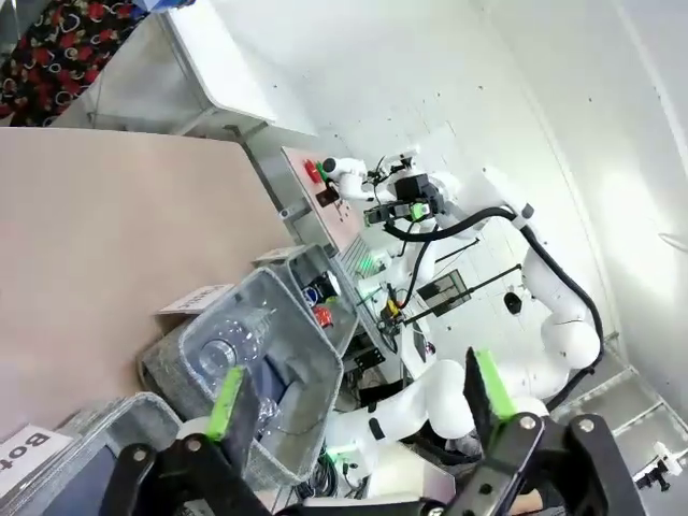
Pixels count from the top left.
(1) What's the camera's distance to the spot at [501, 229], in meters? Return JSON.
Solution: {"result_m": 3.161}
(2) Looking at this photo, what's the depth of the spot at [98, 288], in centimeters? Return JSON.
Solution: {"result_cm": 38.7}
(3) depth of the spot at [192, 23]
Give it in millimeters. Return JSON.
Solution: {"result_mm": 1067}
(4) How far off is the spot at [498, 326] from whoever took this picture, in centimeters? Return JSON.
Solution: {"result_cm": 328.3}
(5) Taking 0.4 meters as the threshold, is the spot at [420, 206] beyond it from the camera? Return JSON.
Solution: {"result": true}
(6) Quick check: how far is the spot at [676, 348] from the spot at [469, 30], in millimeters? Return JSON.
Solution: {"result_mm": 3146}
